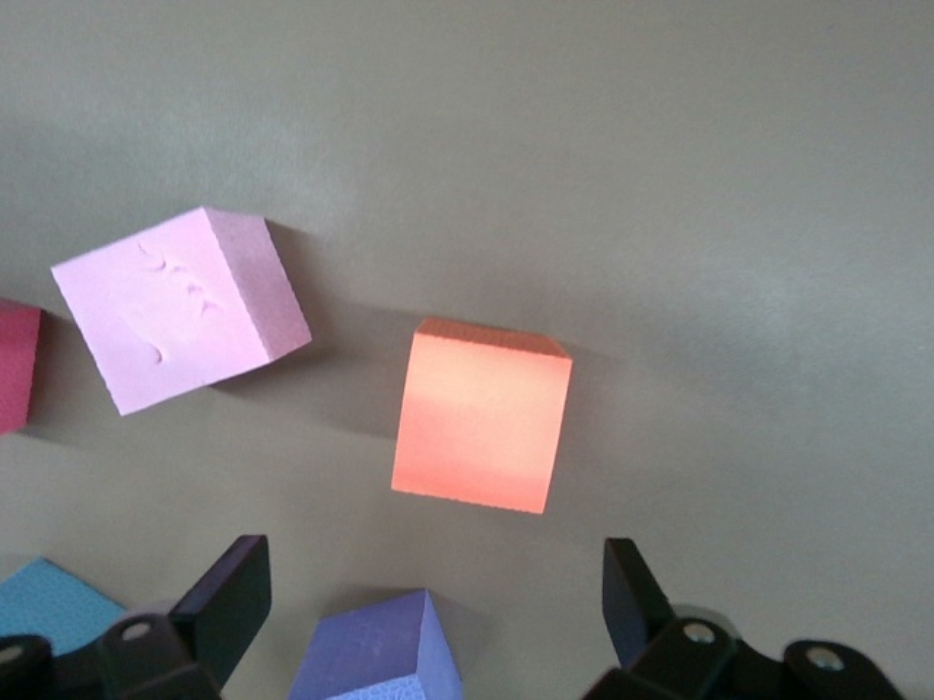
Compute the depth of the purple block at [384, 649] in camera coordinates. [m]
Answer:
The purple block at [384, 649] sits about 0.254 m away.
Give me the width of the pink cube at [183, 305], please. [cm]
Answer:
Somewhere near 8.0 cm.
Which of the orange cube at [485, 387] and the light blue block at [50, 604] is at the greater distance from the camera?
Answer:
The light blue block is further away.
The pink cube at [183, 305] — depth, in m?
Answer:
Around 0.205 m.
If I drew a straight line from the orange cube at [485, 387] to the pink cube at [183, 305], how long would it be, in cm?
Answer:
11.4 cm
